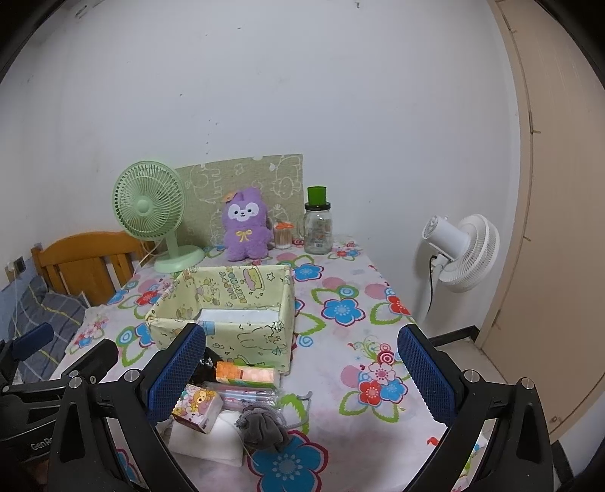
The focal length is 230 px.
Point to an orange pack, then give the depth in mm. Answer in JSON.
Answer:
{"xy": [246, 375], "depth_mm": 239}

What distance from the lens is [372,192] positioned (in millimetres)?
738

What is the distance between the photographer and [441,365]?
0.226 ft

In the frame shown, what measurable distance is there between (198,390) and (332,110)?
76.4 cm

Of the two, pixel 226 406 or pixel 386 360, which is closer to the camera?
pixel 226 406

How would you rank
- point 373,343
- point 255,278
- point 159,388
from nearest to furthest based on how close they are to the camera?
point 159,388 < point 373,343 < point 255,278

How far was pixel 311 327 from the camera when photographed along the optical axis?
1.254 ft

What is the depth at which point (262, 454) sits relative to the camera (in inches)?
7.26

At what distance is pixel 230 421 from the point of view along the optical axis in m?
0.205

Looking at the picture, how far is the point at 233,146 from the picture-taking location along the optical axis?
0.643m

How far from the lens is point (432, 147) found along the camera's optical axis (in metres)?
0.678

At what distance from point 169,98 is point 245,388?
82.7cm

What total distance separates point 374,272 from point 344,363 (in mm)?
292

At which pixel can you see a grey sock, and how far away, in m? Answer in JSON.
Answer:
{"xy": [262, 429], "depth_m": 0.178}

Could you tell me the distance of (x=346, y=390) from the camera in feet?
0.868

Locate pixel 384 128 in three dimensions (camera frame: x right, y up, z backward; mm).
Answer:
(278, 433, -649)

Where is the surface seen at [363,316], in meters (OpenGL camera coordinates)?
(0.112, -0.102, -0.400)

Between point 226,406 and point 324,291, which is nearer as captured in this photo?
point 226,406

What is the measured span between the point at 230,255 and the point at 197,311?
0.863 ft
